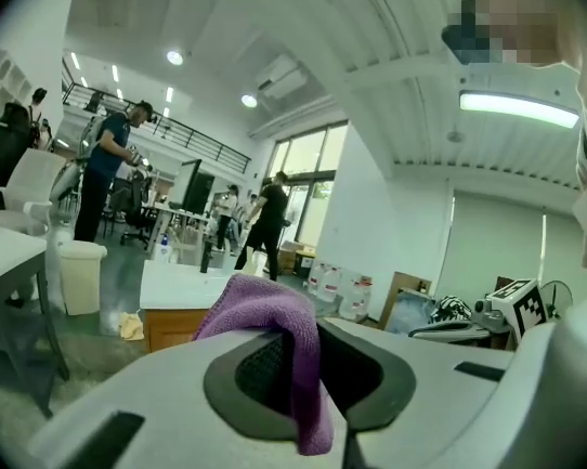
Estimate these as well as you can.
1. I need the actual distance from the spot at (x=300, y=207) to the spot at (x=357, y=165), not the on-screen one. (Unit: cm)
190.4 cm
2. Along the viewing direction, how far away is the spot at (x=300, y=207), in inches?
179.6 in
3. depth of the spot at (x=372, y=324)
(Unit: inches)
89.6 in
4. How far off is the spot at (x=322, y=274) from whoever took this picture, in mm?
2515 mm
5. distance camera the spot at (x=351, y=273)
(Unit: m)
2.484 m
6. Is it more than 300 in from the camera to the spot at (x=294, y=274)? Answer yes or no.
No
